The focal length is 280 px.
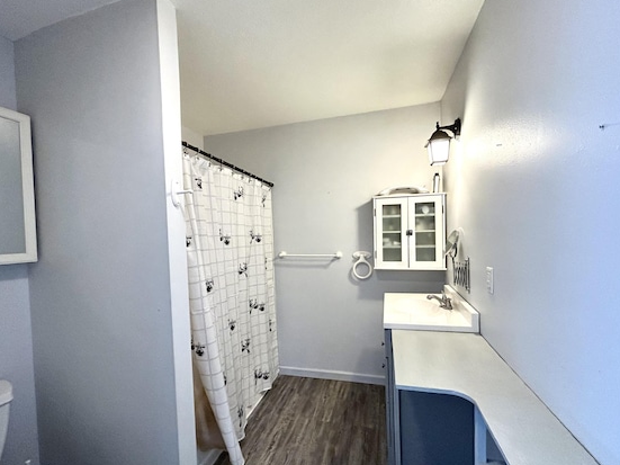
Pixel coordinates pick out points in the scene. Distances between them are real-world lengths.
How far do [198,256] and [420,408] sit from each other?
1.50 meters

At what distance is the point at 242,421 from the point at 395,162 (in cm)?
246

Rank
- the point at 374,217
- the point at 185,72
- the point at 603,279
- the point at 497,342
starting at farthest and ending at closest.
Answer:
1. the point at 374,217
2. the point at 185,72
3. the point at 497,342
4. the point at 603,279

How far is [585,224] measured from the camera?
2.40 ft

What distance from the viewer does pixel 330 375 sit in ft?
8.85

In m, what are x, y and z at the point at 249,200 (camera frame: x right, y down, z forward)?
(-0.53, -0.26, 2.38)

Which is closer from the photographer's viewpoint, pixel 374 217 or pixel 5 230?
pixel 5 230

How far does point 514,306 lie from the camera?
1.12 m

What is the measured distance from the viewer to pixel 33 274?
1.44m

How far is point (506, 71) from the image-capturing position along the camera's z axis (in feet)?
3.91

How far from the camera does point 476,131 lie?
5.14 feet

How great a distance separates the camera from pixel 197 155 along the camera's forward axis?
181 cm

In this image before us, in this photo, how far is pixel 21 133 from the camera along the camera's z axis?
1.36m

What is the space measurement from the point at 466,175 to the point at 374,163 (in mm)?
1019

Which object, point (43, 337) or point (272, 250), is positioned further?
point (272, 250)

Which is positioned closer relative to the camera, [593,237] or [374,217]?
[593,237]

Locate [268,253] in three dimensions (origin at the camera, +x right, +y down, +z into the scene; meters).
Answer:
(-0.42, 0.22, 2.69)

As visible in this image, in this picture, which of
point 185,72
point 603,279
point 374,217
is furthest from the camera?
point 374,217

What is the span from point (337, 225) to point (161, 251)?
1.76 m

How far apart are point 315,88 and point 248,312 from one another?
1.84 meters

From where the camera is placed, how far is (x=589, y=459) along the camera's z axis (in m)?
0.68

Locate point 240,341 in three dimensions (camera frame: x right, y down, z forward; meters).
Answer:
(-0.54, 0.85, 2.09)

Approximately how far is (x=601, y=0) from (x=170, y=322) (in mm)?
1696
